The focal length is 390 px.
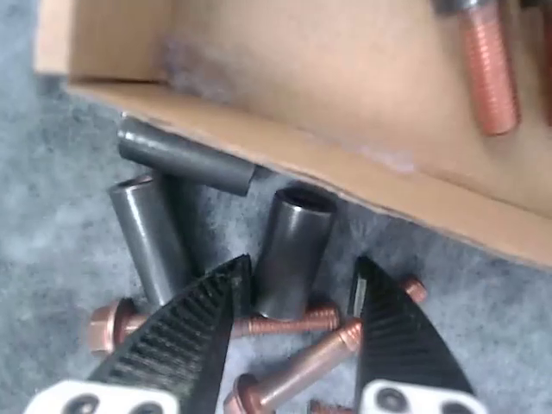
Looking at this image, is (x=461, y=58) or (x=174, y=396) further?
(x=461, y=58)

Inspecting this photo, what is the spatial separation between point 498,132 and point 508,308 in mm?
55

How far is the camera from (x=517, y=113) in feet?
0.343

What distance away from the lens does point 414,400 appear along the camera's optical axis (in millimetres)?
73

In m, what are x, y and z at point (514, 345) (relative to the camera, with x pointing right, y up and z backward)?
(0.074, -0.044, -0.125)

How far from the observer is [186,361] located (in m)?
0.083

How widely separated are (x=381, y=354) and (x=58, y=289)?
0.361 ft

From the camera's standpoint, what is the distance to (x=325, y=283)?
0.130 metres

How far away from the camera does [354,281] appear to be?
121mm

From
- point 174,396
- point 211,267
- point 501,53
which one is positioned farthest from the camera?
point 211,267

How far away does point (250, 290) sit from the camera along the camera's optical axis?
0.123 meters

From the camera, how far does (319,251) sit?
0.383ft

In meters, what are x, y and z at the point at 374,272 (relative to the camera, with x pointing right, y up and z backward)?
(0.028, -0.020, -0.119)

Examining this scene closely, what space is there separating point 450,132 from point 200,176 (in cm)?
7.5

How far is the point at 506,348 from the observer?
0.412ft

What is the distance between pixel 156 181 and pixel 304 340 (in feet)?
0.236

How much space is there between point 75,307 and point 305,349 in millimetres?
81

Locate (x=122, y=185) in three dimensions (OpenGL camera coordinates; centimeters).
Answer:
(-4.7, 0.7, -11.4)

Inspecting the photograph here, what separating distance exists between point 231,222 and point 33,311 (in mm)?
78

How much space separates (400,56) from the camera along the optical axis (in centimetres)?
11.2

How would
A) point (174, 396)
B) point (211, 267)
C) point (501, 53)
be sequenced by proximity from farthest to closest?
point (211, 267), point (501, 53), point (174, 396)

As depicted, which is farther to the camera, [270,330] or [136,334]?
[270,330]
